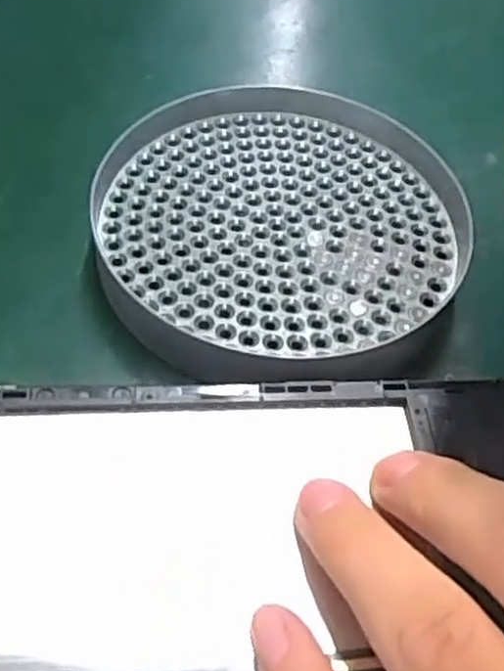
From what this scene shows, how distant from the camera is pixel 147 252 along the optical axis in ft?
0.711

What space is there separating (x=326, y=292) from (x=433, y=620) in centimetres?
11.0

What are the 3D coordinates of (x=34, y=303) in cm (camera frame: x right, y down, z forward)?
(-6.7, -1.0, 22.0)

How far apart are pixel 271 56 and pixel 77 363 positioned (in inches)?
6.64

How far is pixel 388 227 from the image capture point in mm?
232

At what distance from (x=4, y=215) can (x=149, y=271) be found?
63mm

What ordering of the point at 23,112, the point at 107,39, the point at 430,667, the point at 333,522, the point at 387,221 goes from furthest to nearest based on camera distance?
1. the point at 107,39
2. the point at 23,112
3. the point at 387,221
4. the point at 333,522
5. the point at 430,667

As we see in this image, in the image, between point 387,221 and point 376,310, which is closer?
point 376,310

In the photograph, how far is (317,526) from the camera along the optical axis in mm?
146

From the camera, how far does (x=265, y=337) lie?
0.203 meters

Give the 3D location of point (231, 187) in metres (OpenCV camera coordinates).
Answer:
(-0.007, -0.049, 0.236)

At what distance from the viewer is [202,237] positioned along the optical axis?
22.2cm

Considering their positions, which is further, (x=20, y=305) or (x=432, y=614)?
(x=20, y=305)

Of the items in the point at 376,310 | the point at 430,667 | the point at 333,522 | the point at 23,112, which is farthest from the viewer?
the point at 23,112

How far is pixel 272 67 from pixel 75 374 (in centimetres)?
16.3

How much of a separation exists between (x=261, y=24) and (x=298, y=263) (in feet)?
0.491

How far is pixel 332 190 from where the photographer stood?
0.239 meters

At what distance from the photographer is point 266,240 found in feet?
0.733

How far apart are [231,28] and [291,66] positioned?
38mm

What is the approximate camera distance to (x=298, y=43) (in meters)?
0.306

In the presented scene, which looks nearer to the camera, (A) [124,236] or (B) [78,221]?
(A) [124,236]

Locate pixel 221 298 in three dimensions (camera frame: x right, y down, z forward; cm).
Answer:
(-0.9, -1.1, 20.8)

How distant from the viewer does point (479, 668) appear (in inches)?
4.53
